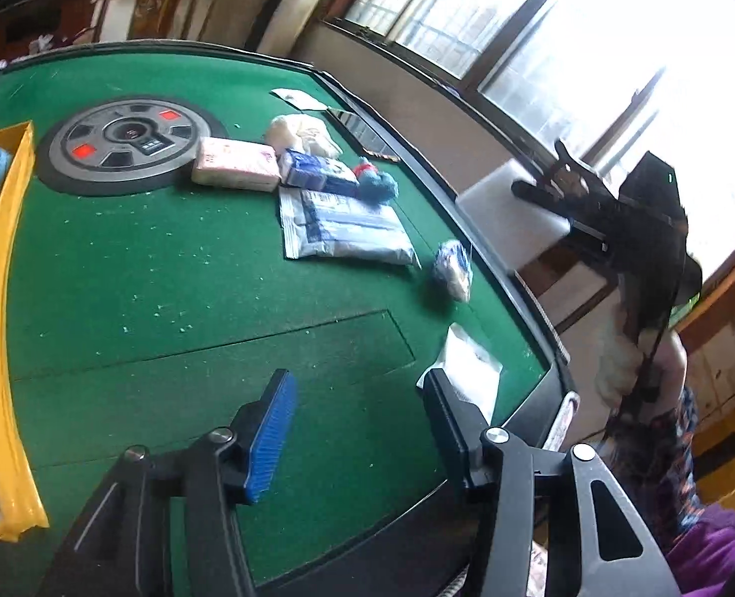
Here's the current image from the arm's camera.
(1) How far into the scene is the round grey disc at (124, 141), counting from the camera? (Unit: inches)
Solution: About 8.0 in
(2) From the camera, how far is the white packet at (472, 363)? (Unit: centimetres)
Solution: About 25.4 cm
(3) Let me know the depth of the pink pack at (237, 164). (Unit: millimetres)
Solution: About 227 mm
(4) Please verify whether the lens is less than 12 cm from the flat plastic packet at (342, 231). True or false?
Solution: False
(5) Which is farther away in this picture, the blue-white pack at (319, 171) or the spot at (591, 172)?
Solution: The spot at (591, 172)
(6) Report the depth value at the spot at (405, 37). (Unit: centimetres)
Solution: About 127.0 cm
